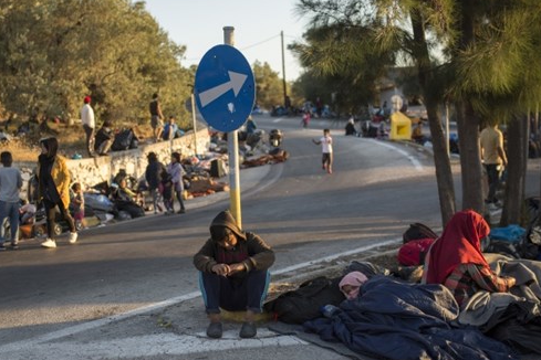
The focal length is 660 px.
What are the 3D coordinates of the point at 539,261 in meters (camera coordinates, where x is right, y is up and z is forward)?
(2.74, -0.83, 6.86)

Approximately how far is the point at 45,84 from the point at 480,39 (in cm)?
1767

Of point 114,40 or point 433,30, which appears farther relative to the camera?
point 114,40

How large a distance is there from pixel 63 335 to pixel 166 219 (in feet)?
28.0

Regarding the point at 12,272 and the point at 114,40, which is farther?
the point at 114,40

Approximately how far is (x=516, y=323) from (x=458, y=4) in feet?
11.4

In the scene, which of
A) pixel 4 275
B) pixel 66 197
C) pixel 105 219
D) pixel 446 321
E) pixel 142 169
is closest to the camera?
pixel 446 321

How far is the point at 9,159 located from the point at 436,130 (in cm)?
653

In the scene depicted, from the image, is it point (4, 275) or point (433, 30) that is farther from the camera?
point (4, 275)

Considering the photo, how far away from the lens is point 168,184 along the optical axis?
49.2 ft

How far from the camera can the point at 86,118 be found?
17.7m

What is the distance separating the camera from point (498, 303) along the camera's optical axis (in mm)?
5332

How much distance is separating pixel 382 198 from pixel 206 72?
33.4 ft

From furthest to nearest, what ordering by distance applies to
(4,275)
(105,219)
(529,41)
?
(105,219) → (4,275) → (529,41)

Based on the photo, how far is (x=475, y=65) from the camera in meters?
6.32

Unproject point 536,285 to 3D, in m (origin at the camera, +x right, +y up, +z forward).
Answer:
(2.35, -0.94, 5.95)

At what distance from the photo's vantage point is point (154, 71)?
3207 centimetres

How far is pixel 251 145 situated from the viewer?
103 ft

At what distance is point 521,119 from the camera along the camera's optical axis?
30.9 ft

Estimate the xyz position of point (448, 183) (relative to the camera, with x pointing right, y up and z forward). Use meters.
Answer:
(2.16, -0.05, 8.14)

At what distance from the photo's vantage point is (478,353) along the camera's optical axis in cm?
474

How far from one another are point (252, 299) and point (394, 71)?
10.5 feet

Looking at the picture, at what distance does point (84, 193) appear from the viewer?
1523 centimetres
